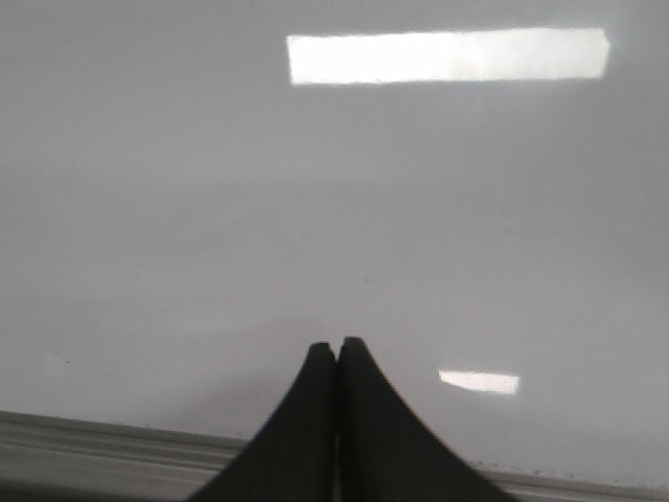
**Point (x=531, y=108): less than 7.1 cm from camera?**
No

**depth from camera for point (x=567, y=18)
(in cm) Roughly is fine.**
It's 16 cm away.

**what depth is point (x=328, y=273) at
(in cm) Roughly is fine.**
Roughly 16 cm.

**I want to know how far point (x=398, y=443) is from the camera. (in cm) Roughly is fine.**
7 cm, roughly.

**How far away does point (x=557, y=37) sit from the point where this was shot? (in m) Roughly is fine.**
Its depth is about 0.16 m.

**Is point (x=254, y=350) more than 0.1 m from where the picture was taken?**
Yes

